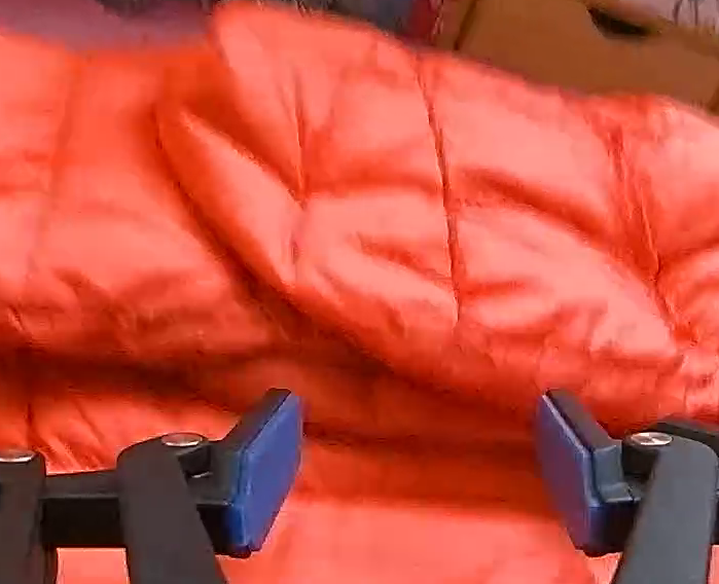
(1) Tell me the distance between point 460,168 and point 668,491. Use centimetres.
Solution: 16.9
(2) Please tell me whether point 78,324 or point 576,155 is farther from the camera.
Solution: point 576,155
(3) closer one? point 668,491 / point 635,184
Solution: point 668,491
